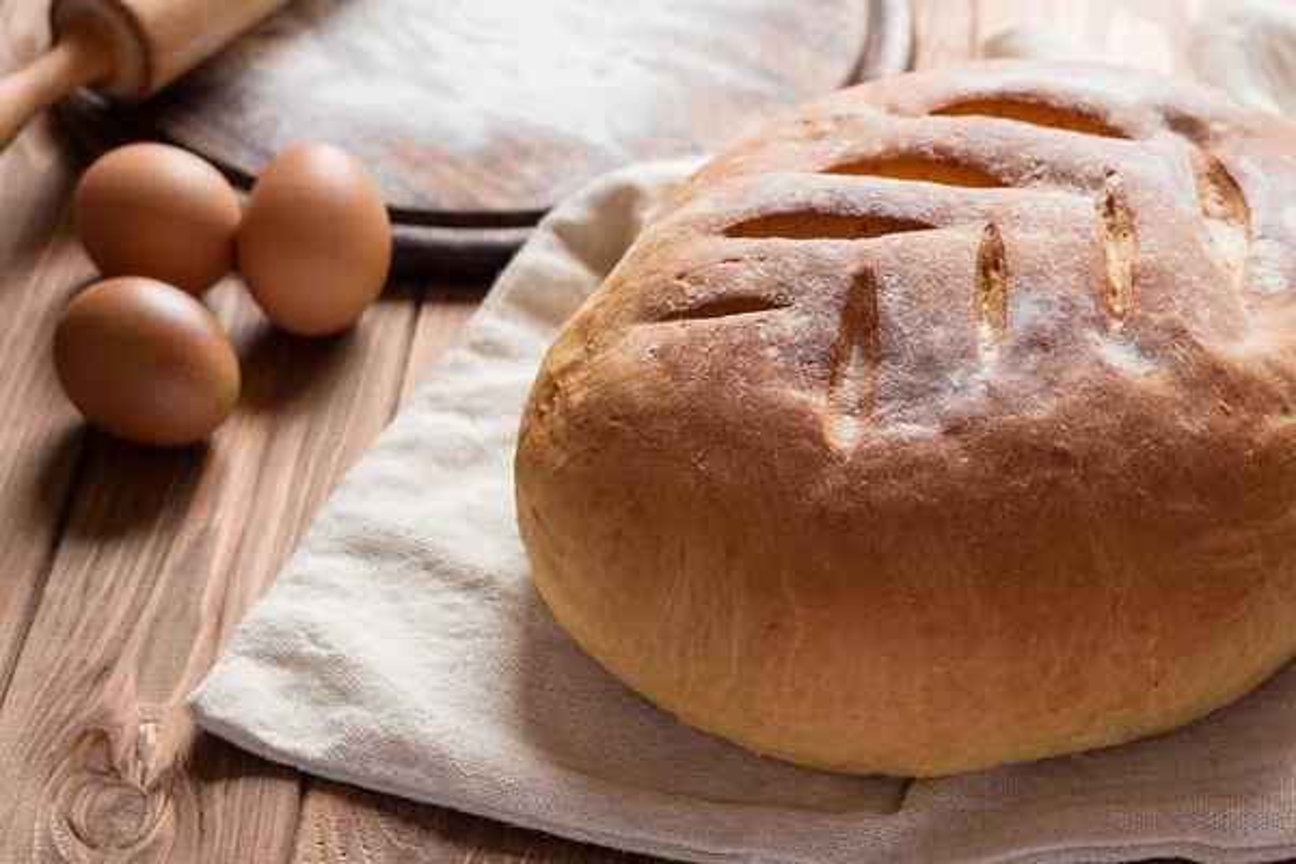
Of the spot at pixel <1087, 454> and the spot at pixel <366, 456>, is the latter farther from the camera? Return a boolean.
True
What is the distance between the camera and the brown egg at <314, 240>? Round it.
About 74 cm
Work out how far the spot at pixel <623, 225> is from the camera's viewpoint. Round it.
About 78 cm
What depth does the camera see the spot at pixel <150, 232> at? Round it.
About 75 cm
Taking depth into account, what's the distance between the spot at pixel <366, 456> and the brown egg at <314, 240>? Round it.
About 7 cm
